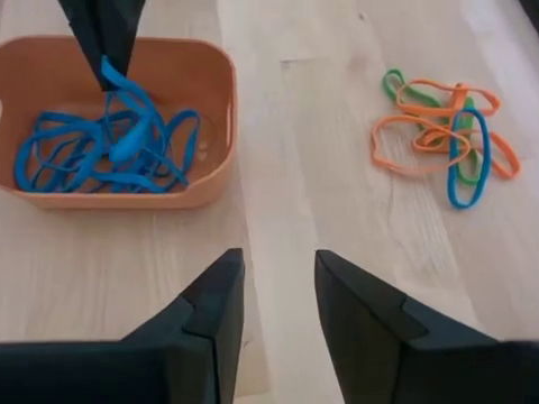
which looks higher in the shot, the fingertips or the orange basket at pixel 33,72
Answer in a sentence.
In the shot, the orange basket at pixel 33,72 appears higher than the fingertips.

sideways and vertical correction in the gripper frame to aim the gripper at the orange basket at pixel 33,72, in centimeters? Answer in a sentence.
The alignment correction needed for the orange basket at pixel 33,72 in gripper coordinates is 15.3 centimeters to the left and 5.4 centimeters up.

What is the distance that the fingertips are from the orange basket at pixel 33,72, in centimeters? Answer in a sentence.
From the end effector fingertips to the orange basket at pixel 33,72 it is 22.9 centimeters.

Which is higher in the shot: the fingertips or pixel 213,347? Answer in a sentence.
The fingertips are higher in the shot.

